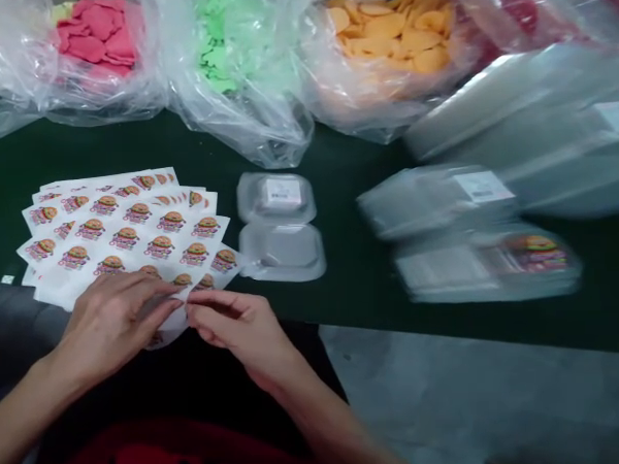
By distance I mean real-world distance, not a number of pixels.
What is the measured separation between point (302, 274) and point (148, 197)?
225 mm

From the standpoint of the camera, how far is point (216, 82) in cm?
50.6

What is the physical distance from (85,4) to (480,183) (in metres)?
0.68

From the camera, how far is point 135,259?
1.219ft

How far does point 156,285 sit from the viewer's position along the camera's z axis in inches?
12.58

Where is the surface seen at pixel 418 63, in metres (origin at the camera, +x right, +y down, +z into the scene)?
(0.166, -0.358, 0.614)

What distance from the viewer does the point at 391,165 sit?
0.59 metres

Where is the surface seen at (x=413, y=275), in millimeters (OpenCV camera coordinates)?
(103, 61, 472)

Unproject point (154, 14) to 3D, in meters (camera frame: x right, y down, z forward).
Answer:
(-0.190, -0.405, 0.380)

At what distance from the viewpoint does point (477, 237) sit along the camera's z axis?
1.358 ft

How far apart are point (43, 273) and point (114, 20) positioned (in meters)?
0.56

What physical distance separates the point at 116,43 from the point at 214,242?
483mm

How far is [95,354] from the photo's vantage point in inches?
9.84

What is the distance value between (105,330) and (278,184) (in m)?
0.28

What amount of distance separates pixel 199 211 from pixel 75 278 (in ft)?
0.64

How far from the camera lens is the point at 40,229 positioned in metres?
0.34

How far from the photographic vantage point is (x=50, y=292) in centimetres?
32.1

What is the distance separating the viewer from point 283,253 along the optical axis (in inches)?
15.43
